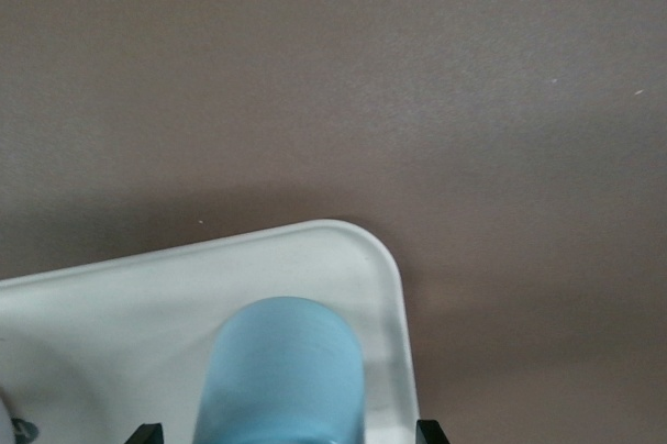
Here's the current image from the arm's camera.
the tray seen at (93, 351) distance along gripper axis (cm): 3.9
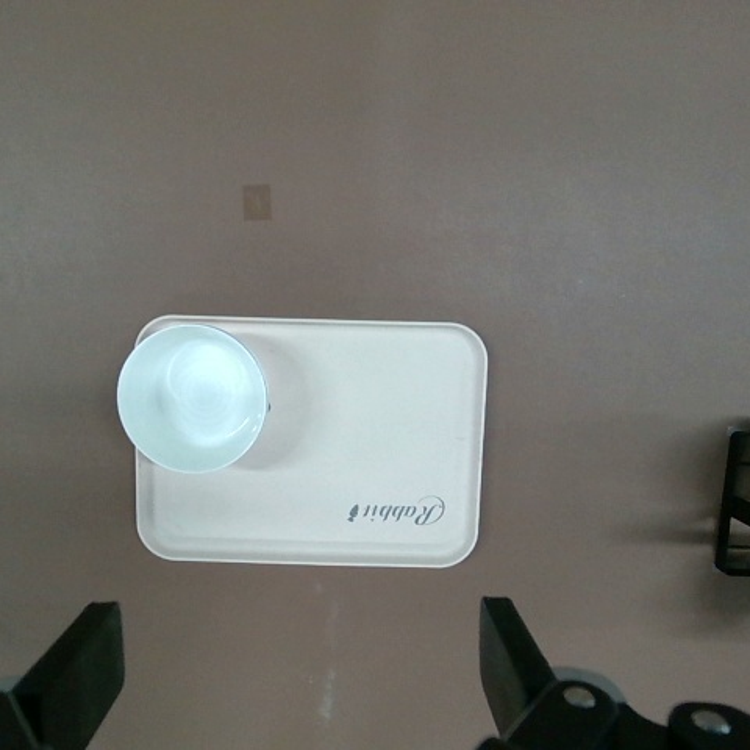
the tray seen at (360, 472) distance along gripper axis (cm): 37.5
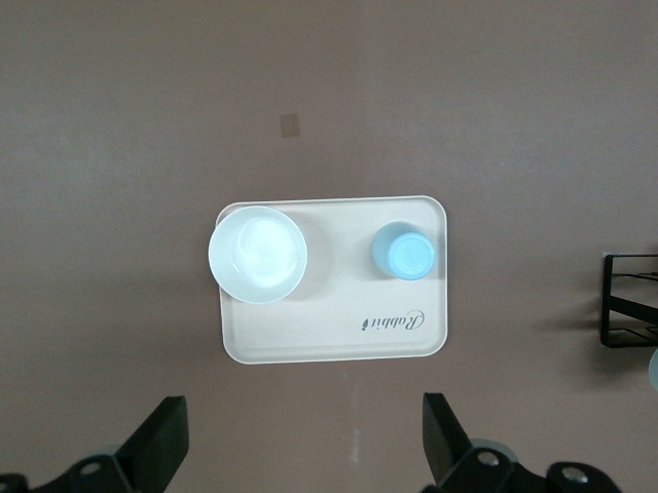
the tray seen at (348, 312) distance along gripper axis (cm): 37.9
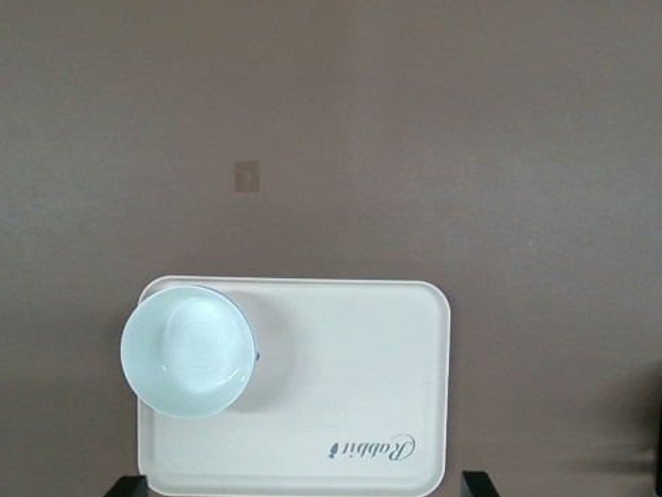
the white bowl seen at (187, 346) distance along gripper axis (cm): 33.9
